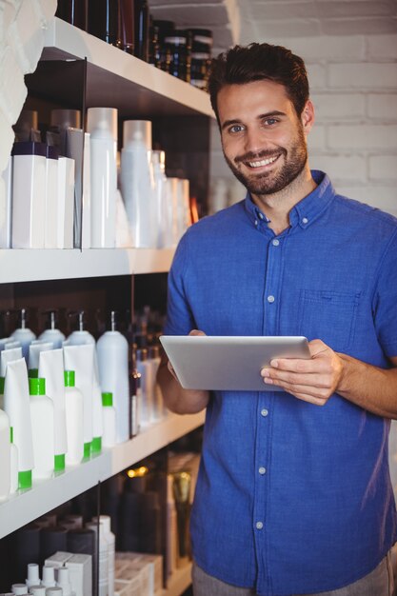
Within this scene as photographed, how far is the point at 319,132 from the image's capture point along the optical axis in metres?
3.01

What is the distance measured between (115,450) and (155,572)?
641mm

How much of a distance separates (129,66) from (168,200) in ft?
1.68

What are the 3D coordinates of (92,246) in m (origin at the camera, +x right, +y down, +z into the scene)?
(-0.25, -0.12, 1.99)

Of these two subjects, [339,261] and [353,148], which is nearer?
[339,261]

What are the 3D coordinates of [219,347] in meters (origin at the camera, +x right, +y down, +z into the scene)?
(0.04, 0.09, 1.58)

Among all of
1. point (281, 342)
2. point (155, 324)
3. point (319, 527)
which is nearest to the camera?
point (281, 342)

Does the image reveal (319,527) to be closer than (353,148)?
Yes

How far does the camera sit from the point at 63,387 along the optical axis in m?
1.79

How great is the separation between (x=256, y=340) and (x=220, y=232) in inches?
21.3

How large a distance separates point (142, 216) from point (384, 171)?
1.09 meters

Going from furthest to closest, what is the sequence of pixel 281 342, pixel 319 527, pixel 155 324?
pixel 155 324
pixel 319 527
pixel 281 342

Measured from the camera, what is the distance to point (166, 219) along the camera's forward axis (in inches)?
96.6

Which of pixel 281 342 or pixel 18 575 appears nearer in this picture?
pixel 281 342

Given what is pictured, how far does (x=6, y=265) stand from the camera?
1.55 m

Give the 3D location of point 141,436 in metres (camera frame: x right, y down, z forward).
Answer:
(-0.15, 0.37, 2.25)

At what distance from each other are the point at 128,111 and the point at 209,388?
115 centimetres

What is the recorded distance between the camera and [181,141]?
9.36ft

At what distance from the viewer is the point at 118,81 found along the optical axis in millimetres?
2096

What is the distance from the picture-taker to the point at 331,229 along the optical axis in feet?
6.12

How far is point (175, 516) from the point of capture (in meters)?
2.75

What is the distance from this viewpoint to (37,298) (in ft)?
7.49

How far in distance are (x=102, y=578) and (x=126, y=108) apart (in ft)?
4.44
